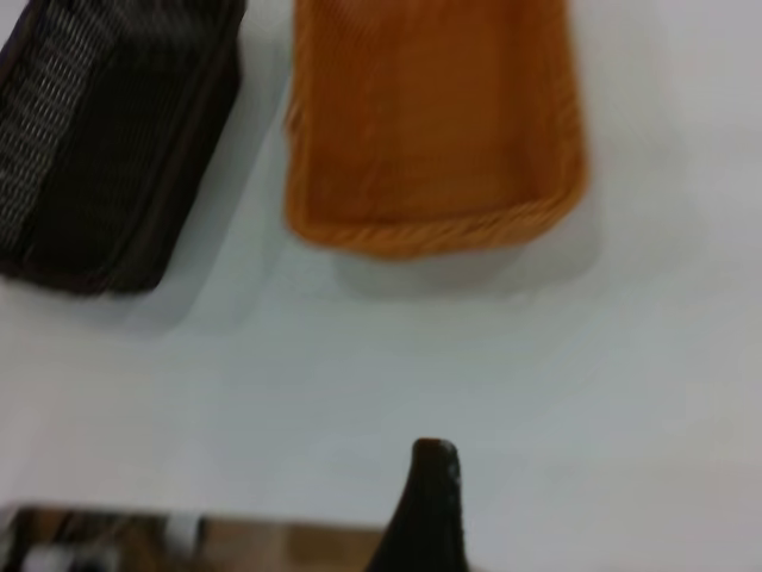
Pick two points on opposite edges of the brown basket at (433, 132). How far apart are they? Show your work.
True size ≈ 19.2 cm
Edges: (289, 128), (581, 128)
Apparent size = 581 − 289 = 292 px
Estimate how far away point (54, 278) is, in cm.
53.4
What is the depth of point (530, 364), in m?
0.481
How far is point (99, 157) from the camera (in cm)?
64.8
